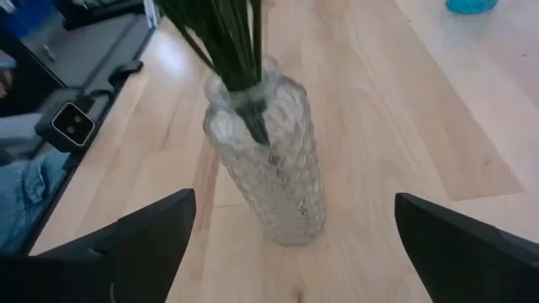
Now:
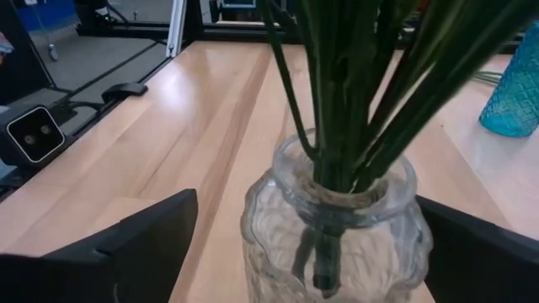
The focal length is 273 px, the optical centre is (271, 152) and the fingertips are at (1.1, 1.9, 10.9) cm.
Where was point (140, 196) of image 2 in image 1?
[164, 149]
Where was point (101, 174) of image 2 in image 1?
[130, 141]
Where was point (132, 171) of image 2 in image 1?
[152, 133]
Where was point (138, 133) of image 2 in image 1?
[146, 103]
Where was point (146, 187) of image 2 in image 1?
[166, 141]
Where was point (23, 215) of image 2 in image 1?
[85, 189]
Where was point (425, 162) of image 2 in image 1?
[391, 60]
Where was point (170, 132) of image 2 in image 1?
[172, 95]
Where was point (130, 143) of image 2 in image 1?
[143, 113]
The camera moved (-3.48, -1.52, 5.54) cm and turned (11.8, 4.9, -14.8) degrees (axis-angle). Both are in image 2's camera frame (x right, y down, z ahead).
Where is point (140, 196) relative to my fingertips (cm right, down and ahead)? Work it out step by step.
In image 1: (164, 149)
Lens distortion: small
With the camera's turn undone = (164, 149) rotated by (-11.8, -4.9, 14.8) degrees = (132, 174)
Shift in y = 174 − 196 = -22 px
Pixels from centre = 174 − 152 = 22 px
Depth = (focal length × move down − pixels from centre × move ahead) / shift = (273 × (-1.52) − 22 × 5.54) / (-22) = (-414.96 − 121.88) / (-22) = -536.84 / (-22) = 24.4 cm
Right of the camera = (x − centre x) × depth / focal length = (140 − 271) × 24.4 / 273 = -11.7 cm
Down from the camera = (y − centre y) × depth / focal length = (196 − 152) × 24.4 / 273 = 3.9 cm
Offset = (right, down, depth) − fingertips = (-11.7, 3.9, 24.4) − (1.1, 1.9, 10.9) = (-12.8, 2.0, 13.5) cm
Between the fingers? no
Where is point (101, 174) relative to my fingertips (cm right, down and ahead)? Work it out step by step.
In image 1: (130, 141)
Lens distortion: small, but the point shifts too little to triangulate reliably
Depth ≈ 25.9 cm
Right of the camera ≈ -16.3 cm
Down from the camera ≈ 2.1 cm
Offset = (right, down, depth) − fingertips = (-16.3, 2.1, 25.9) − (1.1, 1.9, 10.9) = (-17.4, 0.2, 15.0) cm
Between the fingers? no
